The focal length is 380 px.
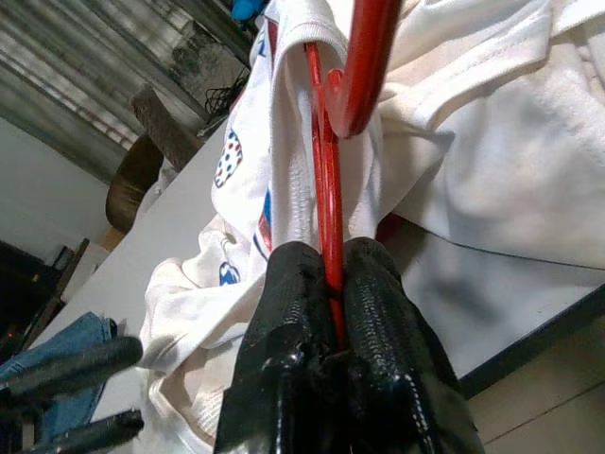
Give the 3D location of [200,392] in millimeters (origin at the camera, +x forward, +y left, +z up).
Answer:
(216, 58, -96)

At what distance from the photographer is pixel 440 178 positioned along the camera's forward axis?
0.169 metres

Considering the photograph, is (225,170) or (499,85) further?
(225,170)

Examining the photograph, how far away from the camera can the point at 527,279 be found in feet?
0.491

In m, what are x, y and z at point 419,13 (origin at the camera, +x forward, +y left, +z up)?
(0.158, -0.048, 0.087)

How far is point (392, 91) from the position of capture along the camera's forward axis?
168 millimetres

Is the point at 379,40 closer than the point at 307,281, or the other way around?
the point at 379,40

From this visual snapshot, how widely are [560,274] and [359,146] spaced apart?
3.57 inches

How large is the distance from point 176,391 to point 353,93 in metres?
0.221

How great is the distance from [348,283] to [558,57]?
0.118 m

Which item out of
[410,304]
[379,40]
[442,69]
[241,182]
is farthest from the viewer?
[241,182]

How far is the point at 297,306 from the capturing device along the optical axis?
0.066m

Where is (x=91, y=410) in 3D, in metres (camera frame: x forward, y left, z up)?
(0.417, 0.232, -0.206)

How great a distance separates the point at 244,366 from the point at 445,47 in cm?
15.4

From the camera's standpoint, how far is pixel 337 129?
0.220 feet

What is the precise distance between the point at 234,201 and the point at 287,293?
0.599ft

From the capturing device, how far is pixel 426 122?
145 mm

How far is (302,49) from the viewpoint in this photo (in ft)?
0.363

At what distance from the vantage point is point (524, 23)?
0.450 feet

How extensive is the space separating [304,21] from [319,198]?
0.173 ft

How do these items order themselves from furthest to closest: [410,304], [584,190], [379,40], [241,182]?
1. [241,182]
2. [584,190]
3. [410,304]
4. [379,40]

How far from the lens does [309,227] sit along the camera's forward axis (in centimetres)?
12.8

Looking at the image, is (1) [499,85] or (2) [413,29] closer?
(1) [499,85]
